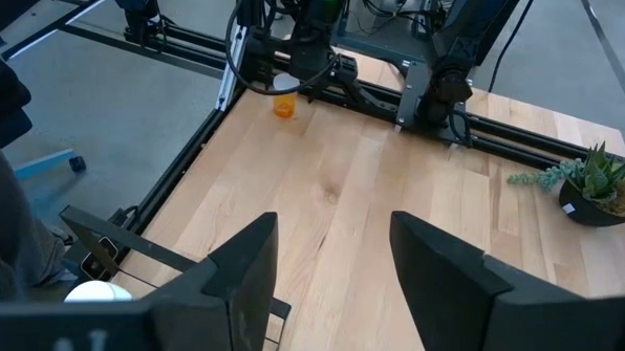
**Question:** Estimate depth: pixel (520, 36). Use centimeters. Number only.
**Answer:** 266.8

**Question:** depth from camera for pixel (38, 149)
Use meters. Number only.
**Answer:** 1.480

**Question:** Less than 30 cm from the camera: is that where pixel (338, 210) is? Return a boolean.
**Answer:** False

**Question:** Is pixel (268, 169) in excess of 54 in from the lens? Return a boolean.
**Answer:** False

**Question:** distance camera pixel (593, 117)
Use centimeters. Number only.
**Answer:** 213.5

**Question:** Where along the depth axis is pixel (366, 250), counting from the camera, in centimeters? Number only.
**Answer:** 48.6

